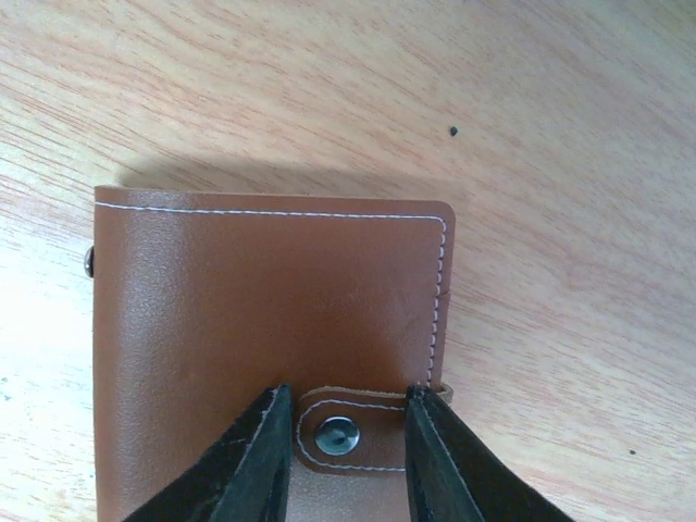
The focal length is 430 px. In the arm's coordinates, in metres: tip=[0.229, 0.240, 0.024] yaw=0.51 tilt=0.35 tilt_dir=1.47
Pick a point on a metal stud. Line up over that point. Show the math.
Metal stud: at (337, 437)
Going straight down, the gripper lands at: (347, 409)
Error right in the picture ≈ -0.003 m
Error up in the picture ≈ -0.005 m
Picture right, in the arm's axes = (cos(yaw), sin(yaw)) = (cos(0.51), sin(0.51)) = (0.873, 0.488)
Picture up, in the arm's axes = (-sin(yaw), cos(yaw)) = (-0.488, 0.873)
Move = error right × picture right + error up × picture up = -0.003 × (0.873, 0.488) + (-0.005) × (-0.488, 0.873) = (0.000, -0.006) m
Target = tip + move = (0.229, 0.240) + (0.000, -0.006) = (0.229, 0.234) m
Length of the move = √(0.000² + (-0.006)²) = 0.006 m
Lined up already (within 0.02 m)? 0.006 < 0.02, so yes
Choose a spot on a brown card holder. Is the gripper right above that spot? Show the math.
Brown card holder: at (231, 296)
Going straight down, the gripper lands at: (347, 409)
Error right in the picture ≈ -0.024 m
Error up in the picture ≈ 0.026 m
Picture right, in the arm's axes = (cos(yaw), sin(yaw)) = (cos(0.51), sin(0.51)) = (0.873, 0.488)
Picture up, in the arm's axes = (-sin(yaw), cos(yaw)) = (-0.488, 0.873)
Move = error right × picture right + error up × picture up = -0.024 × (0.873, 0.488) + 0.026 × (-0.488, 0.873) = (-0.034, 0.011) m
Target = tip + move = (0.229, 0.240) + (-0.034, 0.011) = (0.195, 0.251) m
Length of the move = √((-0.034)² + 0.011²) = 0.036 m
Lined up (within 0.02 m)? 0.036 ≥ 0.02, so no
